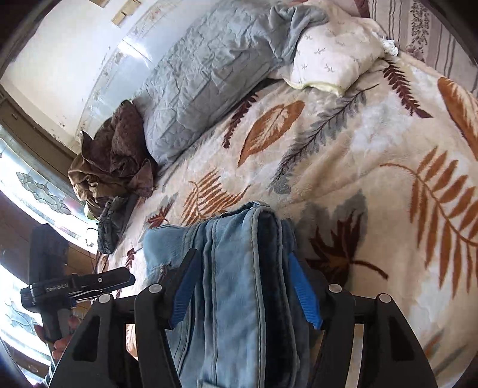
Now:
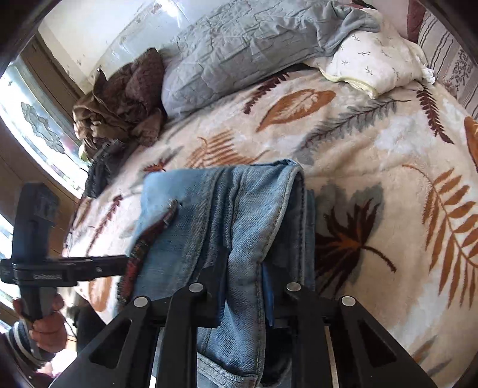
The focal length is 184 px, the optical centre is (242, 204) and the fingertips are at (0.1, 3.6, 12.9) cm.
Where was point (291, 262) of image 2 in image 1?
[275, 296]
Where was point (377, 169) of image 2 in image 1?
[355, 176]
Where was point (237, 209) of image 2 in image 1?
[215, 261]
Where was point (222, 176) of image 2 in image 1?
[197, 235]
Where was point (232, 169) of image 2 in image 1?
[205, 225]
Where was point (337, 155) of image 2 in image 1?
[313, 174]
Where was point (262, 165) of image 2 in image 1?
[229, 214]
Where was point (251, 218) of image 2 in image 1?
[229, 268]
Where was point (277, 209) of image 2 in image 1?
[250, 254]
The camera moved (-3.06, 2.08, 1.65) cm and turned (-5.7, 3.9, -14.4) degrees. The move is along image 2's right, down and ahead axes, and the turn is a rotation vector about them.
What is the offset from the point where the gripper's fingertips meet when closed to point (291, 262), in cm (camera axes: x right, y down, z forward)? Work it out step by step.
Same point in image 1: (275, 296)
Lens distortion: significant, but it mostly cancels in the depth
Without the rotation = (275, 296) rotated by (5.7, -3.9, 14.4) degrees = (241, 277)
Parallax in x = 241 - 291 = -50 px
Pixels from centre = 241 - 242 = -1 px
Depth = (focal length * move right - pixels from centre * move ahead) / parallax = (184 * (-3.06) - (-1) * 1.65) / (-50) = (-563.04 - (-1.65)) / (-50) = -561.39 / (-50) = 11.2 cm
Right of the camera ≈ 3.2 cm
Down from the camera ≈ 3.7 cm
From the fingertips = (right, down, depth) - fingertips = (3.2, 3.7, 11.2) - (0.1, 3.6, 12.9) = (3.1, 0.1, -1.7) cm
Between the fingers? maybe
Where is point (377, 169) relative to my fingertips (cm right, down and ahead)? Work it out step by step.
Same point in image 1: (355, 176)
Lens distortion: too large to triangulate
Depth ≈ 15.6 cm
Right of the camera ≈ 14.5 cm
Down from the camera ≈ -3.9 cm
From the fingertips = (right, down, depth) - fingertips = (14.5, -3.9, 15.6) - (0.1, 3.6, 12.9) = (14.4, -7.5, 2.7) cm
Between the fingers? no
